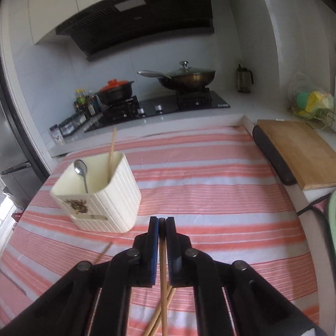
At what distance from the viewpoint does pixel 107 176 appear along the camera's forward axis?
0.37m

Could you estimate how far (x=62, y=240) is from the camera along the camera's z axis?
0.30 meters

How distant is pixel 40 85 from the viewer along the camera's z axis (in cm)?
63.8

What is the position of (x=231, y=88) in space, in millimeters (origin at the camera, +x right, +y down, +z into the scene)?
(468, -588, 988)

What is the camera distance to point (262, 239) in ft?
0.76

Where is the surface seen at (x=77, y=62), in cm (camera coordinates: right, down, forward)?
(-70.5, -86.6, 90.9)

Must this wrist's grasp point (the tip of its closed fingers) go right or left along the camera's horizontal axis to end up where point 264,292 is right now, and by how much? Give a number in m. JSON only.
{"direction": "right", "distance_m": 0.050}

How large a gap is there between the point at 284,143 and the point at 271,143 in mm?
39

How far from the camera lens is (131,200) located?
32.3cm

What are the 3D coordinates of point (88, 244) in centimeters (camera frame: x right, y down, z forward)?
(-17.7, 16.8, 29.1)

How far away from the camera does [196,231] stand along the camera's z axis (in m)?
0.28

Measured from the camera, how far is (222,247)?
9.62 inches

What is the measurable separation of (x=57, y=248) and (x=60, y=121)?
0.89 m

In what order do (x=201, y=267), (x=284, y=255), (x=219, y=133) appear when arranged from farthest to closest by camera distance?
1. (x=219, y=133)
2. (x=284, y=255)
3. (x=201, y=267)

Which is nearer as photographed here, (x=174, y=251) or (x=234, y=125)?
(x=174, y=251)

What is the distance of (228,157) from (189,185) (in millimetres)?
161

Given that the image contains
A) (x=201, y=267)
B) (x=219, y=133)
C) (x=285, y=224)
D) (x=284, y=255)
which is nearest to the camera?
(x=201, y=267)

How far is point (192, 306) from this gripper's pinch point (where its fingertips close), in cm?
17.4

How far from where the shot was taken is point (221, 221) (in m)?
0.29

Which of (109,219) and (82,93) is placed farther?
(82,93)

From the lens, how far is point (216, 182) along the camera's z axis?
371 mm

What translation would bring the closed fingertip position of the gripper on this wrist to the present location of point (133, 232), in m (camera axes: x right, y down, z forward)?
(-0.066, 0.088, 0.178)

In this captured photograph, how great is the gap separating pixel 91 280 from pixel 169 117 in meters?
0.66

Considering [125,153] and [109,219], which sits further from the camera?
[125,153]

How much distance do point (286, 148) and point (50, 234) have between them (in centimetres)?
66.6

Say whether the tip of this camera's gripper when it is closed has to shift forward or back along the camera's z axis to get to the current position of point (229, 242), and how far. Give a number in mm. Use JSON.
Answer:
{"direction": "forward", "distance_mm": 121}

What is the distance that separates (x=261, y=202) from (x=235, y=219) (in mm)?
79
